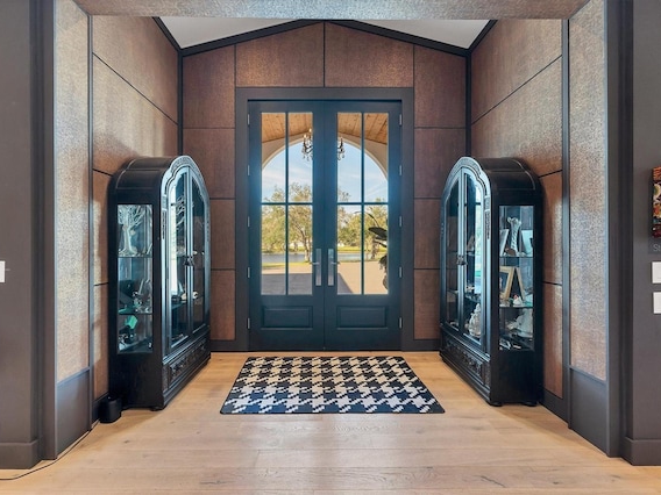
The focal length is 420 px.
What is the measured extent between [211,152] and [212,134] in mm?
219

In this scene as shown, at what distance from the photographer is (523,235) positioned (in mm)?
3518

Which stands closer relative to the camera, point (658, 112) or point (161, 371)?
point (658, 112)

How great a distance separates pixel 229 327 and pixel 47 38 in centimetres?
332

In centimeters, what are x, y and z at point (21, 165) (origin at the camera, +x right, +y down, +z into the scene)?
(-182, -48, 245)

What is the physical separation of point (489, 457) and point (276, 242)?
10.6ft

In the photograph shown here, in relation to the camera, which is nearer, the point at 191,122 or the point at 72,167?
the point at 72,167

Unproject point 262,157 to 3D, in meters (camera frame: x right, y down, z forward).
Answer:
(-0.81, -1.08, 5.01)

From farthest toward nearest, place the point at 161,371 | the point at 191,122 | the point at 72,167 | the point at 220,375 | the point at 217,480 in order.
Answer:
the point at 191,122 > the point at 220,375 > the point at 161,371 > the point at 72,167 > the point at 217,480

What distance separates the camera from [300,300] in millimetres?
5017

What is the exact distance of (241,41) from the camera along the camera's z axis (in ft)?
16.0

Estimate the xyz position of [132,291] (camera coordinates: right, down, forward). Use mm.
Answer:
(-1609, 353, 3387)

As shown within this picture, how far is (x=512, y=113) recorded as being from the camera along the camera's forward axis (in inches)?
155

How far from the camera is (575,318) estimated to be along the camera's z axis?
117 inches

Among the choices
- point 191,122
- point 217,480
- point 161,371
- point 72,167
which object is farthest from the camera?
point 191,122

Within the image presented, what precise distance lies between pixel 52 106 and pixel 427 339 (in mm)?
4274

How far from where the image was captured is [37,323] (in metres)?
2.49

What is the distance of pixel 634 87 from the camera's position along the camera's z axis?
100 inches

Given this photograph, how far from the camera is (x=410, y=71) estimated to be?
5.01m

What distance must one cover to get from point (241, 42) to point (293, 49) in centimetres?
62

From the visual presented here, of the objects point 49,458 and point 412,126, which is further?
point 412,126

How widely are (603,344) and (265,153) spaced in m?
3.81

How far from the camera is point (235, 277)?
4.96 m
